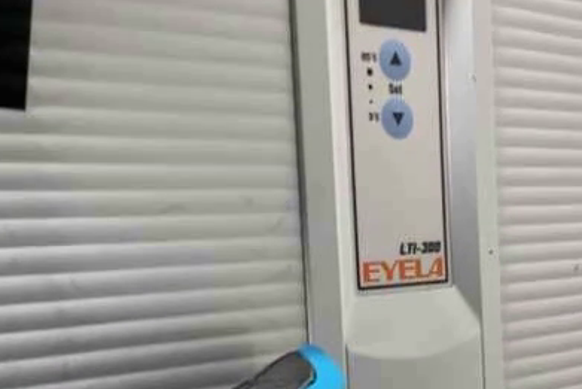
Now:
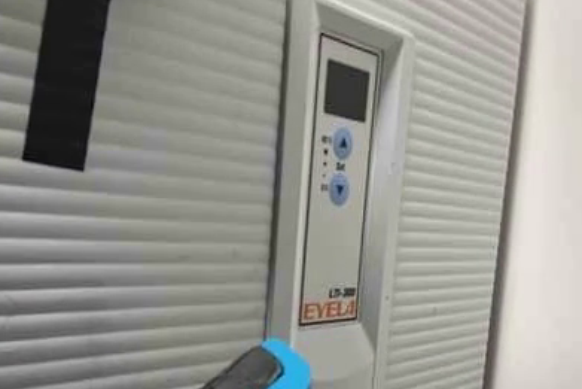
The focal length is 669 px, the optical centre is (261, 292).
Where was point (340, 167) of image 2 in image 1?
[394, 90]
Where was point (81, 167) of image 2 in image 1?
[22, 106]
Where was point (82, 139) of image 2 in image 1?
[20, 73]
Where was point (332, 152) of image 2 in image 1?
[380, 72]
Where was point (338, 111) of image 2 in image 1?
[382, 20]
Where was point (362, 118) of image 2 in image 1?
[421, 27]
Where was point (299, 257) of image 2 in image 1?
[347, 204]
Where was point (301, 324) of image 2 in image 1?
[360, 288]
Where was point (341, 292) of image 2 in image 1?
[419, 248]
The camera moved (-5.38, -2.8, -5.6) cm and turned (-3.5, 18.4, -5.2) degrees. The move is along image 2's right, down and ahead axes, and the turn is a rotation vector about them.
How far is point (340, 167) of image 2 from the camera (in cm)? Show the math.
Same point in image 1: (394, 90)
Lens distortion: small
Without the rotation = (394, 90) rotated by (3.5, -18.4, 5.2) degrees = (197, 51)
Disparity in x = 197 - 340 = -143 px
Pixels from centre = 197 - 261 = -64 px
Depth = (focal length · move right - pixels from centre · move ahead) / disparity = (669 · (-5.38) - (-64) · (-5.6)) / (-143) = (-3599.22 - 358.4) / (-143) = -3957.62 / (-143) = 27.7 cm
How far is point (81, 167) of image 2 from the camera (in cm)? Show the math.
Same point in image 1: (22, 106)
Lens distortion: small
Without the rotation = (22, 106) rotated by (3.5, -18.4, 5.2) degrees = (-246, -17)
Disparity in x = -246 - 81 = -327 px
Pixels from centre = -246 - 261 = -507 px
Depth = (focal length · move right - pixels from centre · move ahead) / disparity = (669 · (-5.38) - (-507) · (-5.6)) / (-327) = (-3599.22 - 2839.2) / (-327) = -6438.42 / (-327) = 19.7 cm
